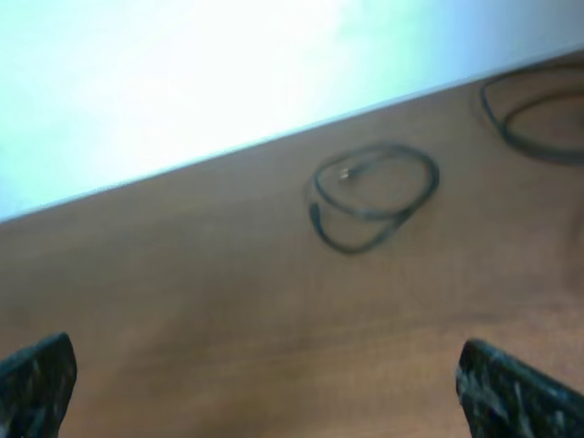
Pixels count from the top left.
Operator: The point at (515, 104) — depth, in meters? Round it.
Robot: Approximately 0.57 m.
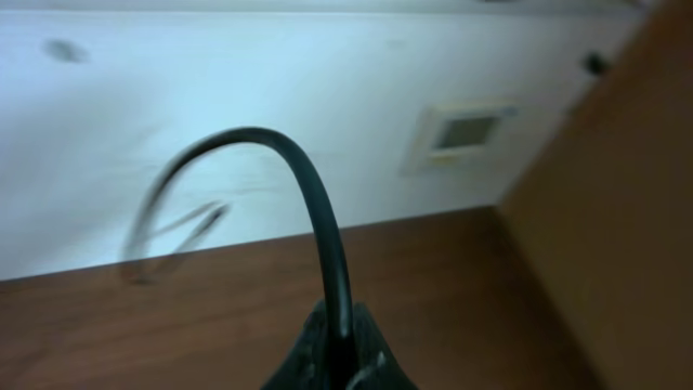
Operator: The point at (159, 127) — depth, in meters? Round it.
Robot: Approximately 0.35 m.
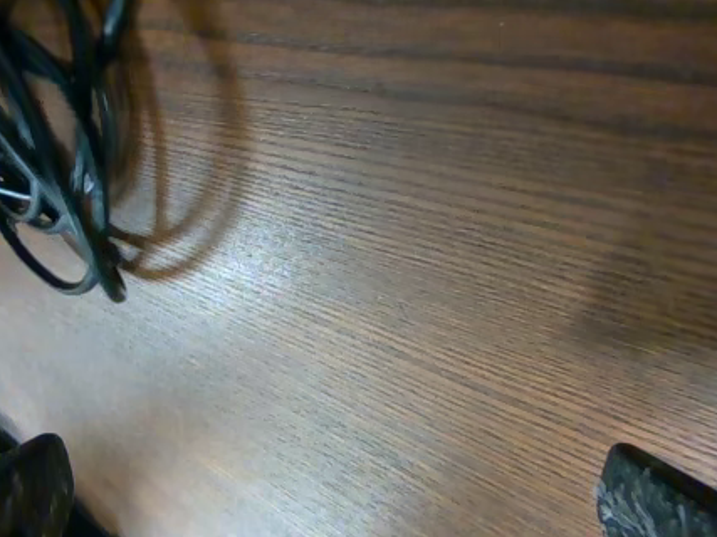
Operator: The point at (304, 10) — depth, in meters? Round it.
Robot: Approximately 0.13 m.
